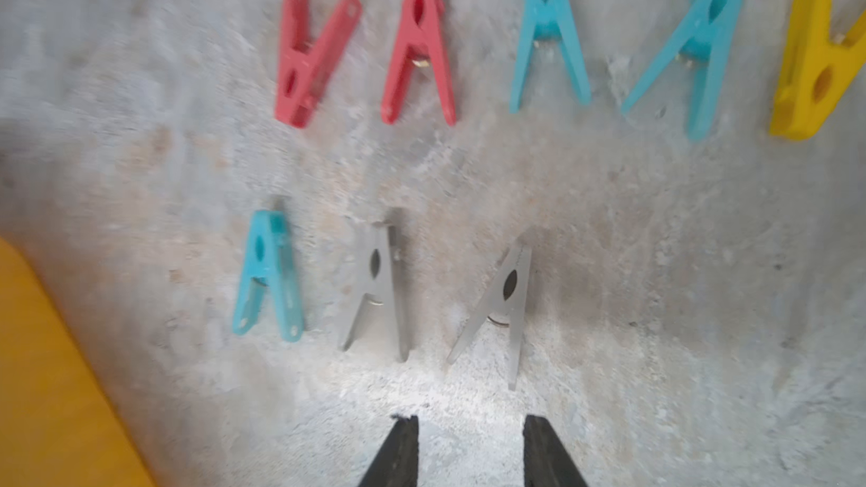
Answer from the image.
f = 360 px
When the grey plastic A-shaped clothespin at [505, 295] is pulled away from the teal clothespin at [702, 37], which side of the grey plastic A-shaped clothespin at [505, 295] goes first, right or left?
Left
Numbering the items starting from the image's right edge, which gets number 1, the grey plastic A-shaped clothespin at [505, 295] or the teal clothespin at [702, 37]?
The teal clothespin
